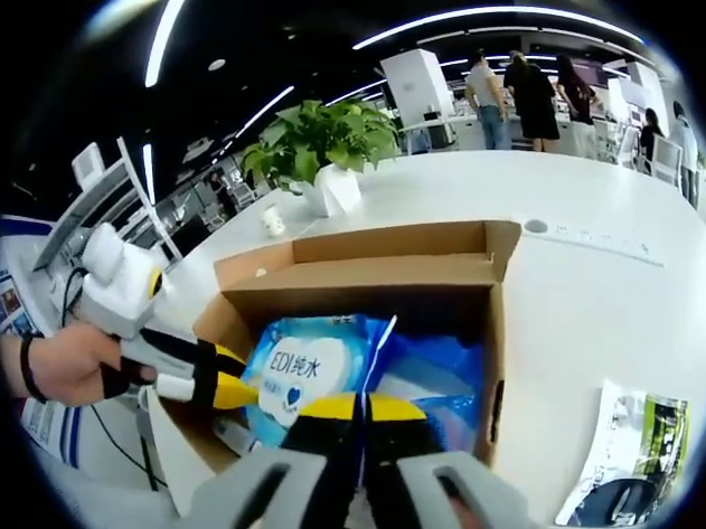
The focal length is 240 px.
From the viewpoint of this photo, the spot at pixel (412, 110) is 440.0 centimeters away.
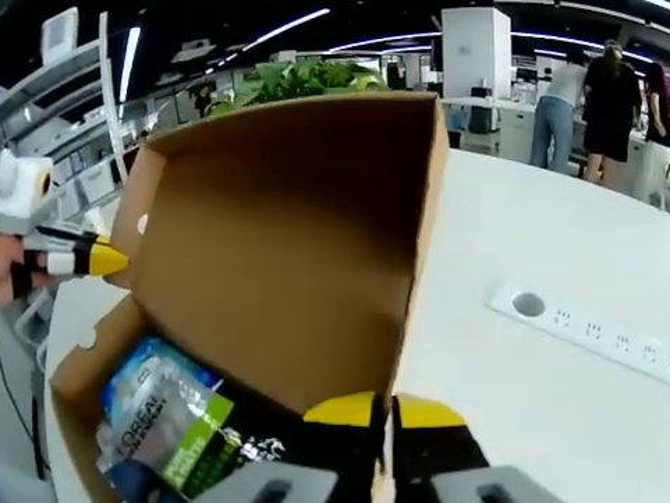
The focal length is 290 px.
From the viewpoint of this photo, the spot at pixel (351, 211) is 15.4 centimeters away.
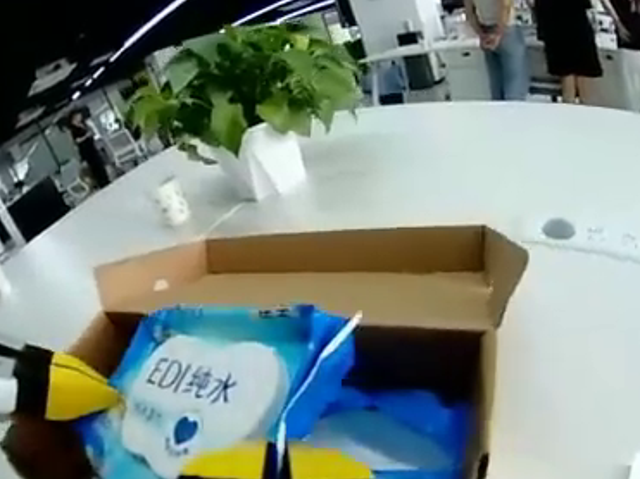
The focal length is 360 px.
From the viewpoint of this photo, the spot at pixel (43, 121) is 431.4 centimeters away.
